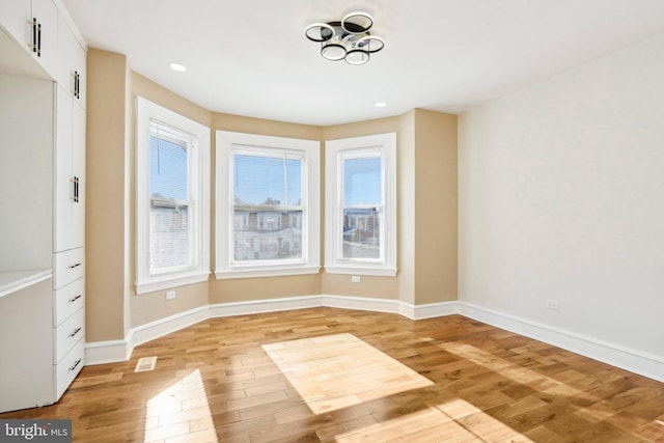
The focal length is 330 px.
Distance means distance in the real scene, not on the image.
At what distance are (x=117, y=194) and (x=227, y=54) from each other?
5.21ft

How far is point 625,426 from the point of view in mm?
2023

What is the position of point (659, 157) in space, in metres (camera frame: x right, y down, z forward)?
(2.58, -0.51, 2.62)

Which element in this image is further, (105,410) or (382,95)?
(382,95)

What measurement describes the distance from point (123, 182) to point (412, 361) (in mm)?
3049

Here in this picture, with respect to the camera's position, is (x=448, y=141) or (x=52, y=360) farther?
(x=448, y=141)

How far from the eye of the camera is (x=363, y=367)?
2846 mm

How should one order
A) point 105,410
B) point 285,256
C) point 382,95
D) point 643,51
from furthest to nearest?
point 285,256 > point 382,95 > point 643,51 > point 105,410

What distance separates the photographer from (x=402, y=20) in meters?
2.46

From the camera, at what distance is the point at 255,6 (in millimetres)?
2311

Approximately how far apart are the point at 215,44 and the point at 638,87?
353cm

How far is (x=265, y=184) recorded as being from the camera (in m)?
4.75

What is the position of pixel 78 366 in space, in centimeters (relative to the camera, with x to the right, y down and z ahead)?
(-204, 117, 268)

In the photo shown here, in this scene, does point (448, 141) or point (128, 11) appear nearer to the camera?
point (128, 11)

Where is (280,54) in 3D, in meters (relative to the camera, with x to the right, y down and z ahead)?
(-0.46, -1.49, 2.97)

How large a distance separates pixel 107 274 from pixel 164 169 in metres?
1.34

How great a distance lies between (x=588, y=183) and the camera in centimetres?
308

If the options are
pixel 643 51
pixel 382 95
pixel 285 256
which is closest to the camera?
pixel 643 51

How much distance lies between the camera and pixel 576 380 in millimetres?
2611

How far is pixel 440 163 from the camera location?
4473 mm

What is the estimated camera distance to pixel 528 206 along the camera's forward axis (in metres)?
3.64

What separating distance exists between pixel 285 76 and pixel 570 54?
2608 millimetres

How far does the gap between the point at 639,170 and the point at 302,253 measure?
3.82m
